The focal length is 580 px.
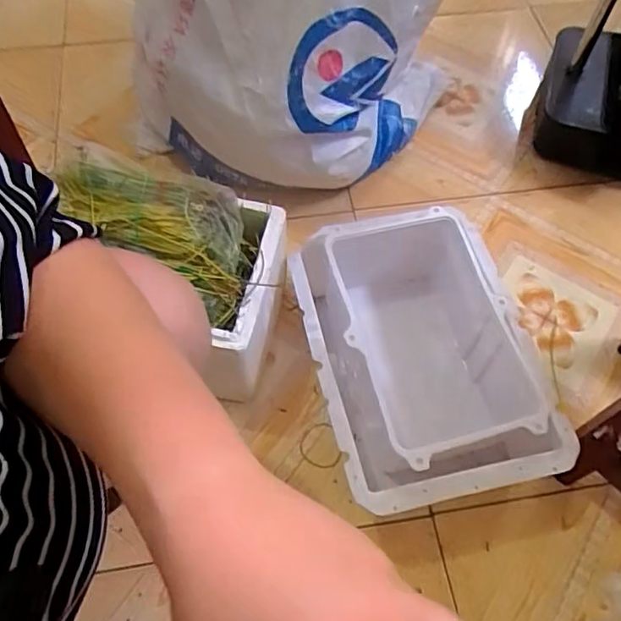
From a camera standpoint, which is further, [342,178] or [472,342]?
[342,178]

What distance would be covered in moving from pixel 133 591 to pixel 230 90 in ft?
2.159

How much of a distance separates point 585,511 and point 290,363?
0.433 meters

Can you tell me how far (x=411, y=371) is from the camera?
848mm

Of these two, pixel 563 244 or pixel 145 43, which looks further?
pixel 563 244

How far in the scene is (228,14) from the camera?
78.3cm

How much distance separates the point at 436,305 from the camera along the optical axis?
2.875 feet

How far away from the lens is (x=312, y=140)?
31.95 inches

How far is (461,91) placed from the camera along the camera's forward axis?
113.1 cm

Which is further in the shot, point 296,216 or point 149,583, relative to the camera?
point 296,216

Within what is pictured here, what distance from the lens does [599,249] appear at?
3.126 ft

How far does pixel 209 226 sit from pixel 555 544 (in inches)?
22.63

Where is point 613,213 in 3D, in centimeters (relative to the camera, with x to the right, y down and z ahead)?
(51.3, -16.4, 98.1)

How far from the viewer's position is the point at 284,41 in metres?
0.753

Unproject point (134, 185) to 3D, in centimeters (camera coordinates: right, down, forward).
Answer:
(-21.9, -15.5, 71.8)

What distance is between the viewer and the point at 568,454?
659mm

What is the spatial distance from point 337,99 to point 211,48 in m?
0.189

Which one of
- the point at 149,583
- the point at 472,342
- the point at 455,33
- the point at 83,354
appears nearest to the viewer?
the point at 83,354

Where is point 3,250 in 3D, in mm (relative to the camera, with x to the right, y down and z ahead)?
(-154, -30, 291)

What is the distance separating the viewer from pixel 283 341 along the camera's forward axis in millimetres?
866

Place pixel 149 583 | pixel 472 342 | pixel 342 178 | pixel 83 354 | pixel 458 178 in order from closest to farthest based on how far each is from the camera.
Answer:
1. pixel 83 354
2. pixel 149 583
3. pixel 472 342
4. pixel 342 178
5. pixel 458 178

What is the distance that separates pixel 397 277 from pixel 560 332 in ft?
0.847

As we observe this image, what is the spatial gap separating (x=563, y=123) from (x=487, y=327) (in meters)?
0.458
